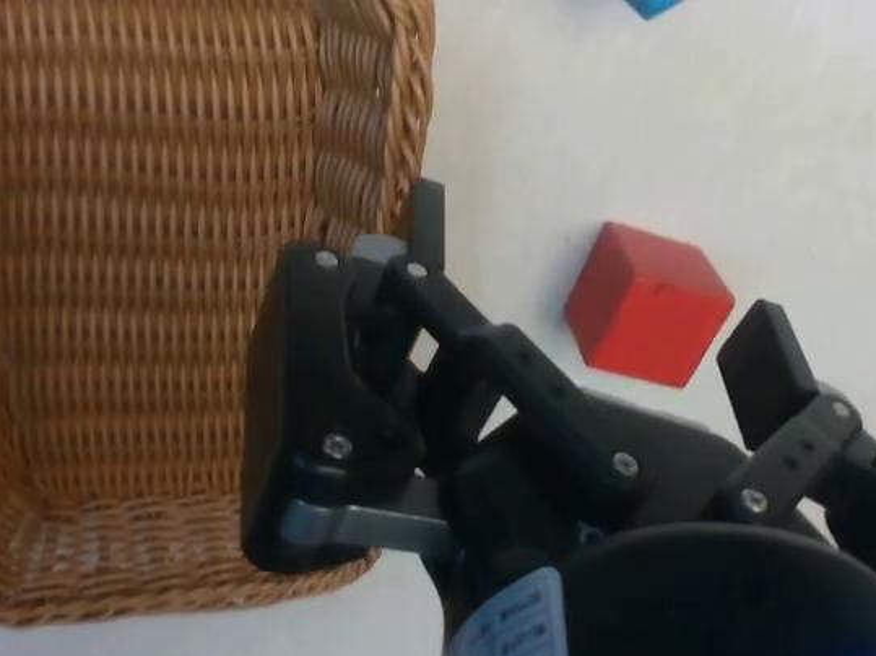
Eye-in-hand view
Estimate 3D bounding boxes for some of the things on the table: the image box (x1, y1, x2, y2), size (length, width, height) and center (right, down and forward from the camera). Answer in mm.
1. red cube: [566, 222, 735, 388], [51, 50, 50], [91, -13, 439] mm

